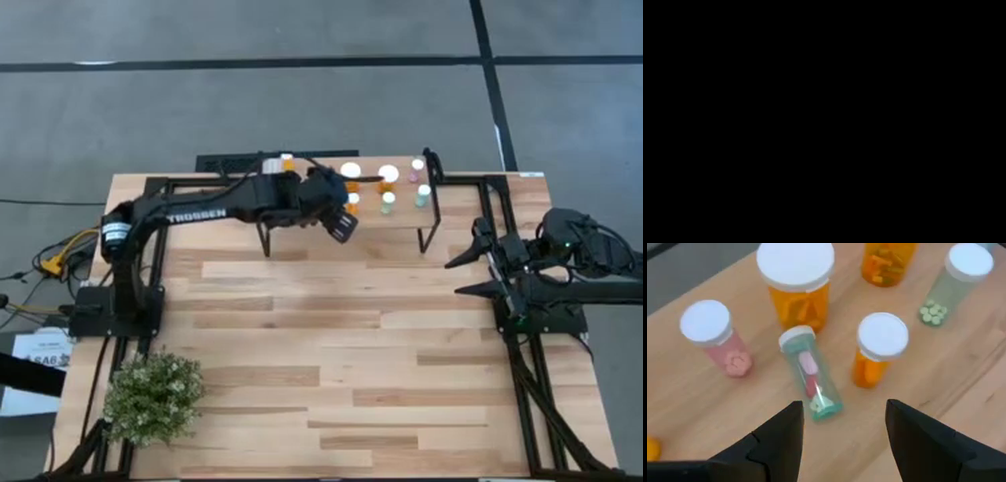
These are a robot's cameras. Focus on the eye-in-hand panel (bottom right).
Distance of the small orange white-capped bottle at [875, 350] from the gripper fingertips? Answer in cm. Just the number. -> 3.8
